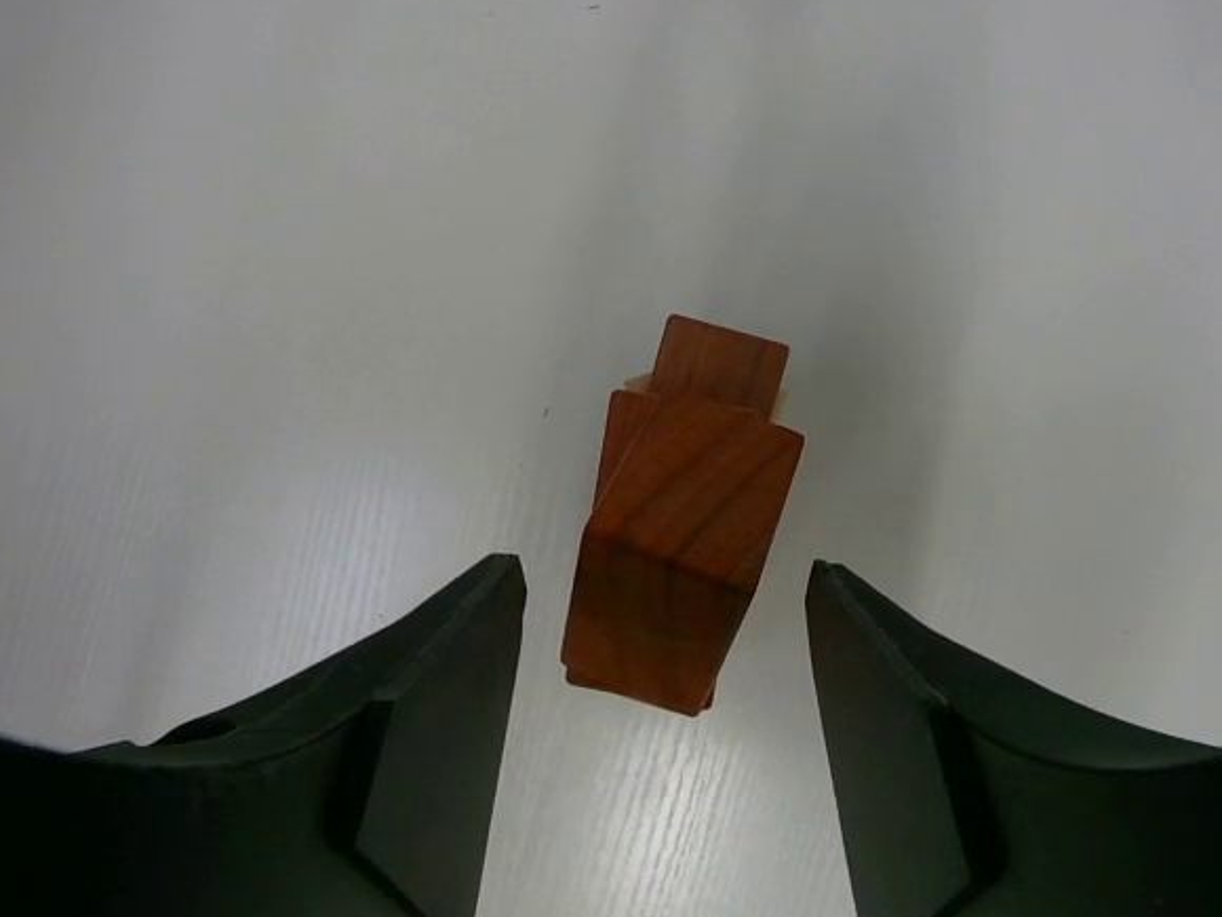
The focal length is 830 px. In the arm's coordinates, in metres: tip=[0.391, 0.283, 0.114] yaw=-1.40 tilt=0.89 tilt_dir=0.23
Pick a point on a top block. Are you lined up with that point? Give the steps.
Top block: pixel (683, 547)
Going straight down, the gripper lands at: (657, 590)
Gap right in the image ≈ 0.005 m
Gap up in the image ≈ 0.008 m
Image right, in the arm's axes = (cos(yaw), sin(yaw)) = (cos(-1.40), sin(-1.40)) = (0.170, -0.985)
Image up, in the arm's axes = (-sin(yaw), cos(yaw)) = (0.985, 0.170)
Move = gap right * image right + gap up * image up = 0.005 * (0.170, -0.985) + 0.008 * (0.985, 0.170) = (0.009, -0.004) m
Goal = tip + move = (0.391, 0.283) + (0.009, -0.004) = (0.400, 0.279) m
Distance to move = sqrt(0.009^2 + (-0.004)^2) = 0.010 m
Lined up (within 0.02 m)? 0.010 < 0.02, so yes
